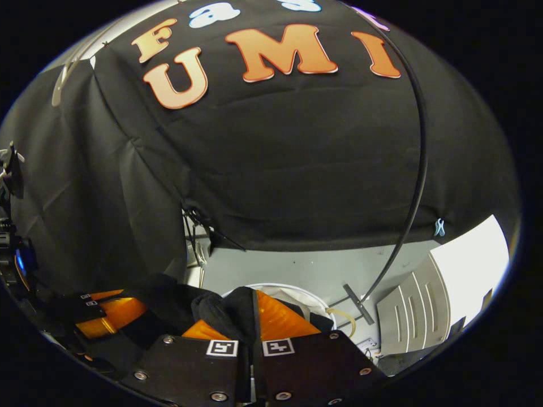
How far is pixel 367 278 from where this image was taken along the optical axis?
0.85m

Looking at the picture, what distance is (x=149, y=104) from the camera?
2.063ft

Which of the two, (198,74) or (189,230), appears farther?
(189,230)

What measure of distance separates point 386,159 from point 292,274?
0.88m

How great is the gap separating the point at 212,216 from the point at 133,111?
35.81 inches

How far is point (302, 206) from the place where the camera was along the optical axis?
961mm

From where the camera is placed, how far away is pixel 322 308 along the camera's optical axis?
403 millimetres

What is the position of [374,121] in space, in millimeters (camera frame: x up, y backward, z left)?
(392, -601, -452)

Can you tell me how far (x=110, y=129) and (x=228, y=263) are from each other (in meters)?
1.24

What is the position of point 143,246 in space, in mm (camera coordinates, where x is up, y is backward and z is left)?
(-263, -761, 675)

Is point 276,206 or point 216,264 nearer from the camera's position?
point 276,206

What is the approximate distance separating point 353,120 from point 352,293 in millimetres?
948

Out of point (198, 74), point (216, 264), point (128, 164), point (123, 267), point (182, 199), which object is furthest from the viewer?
point (216, 264)

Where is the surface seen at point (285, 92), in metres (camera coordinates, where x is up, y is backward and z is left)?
(0.487, -0.578, -0.072)

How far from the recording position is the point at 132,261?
673mm

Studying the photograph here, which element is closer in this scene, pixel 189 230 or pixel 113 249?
pixel 113 249

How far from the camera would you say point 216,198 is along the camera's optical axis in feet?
3.35

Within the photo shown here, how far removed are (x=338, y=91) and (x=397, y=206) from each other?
74.9 cm

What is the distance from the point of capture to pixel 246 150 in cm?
78.1

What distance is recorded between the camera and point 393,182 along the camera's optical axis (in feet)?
2.54

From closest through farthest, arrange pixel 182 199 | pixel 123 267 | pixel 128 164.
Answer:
pixel 123 267, pixel 128 164, pixel 182 199

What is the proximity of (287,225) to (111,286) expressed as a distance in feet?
3.43

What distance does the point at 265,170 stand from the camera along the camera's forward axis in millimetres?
845
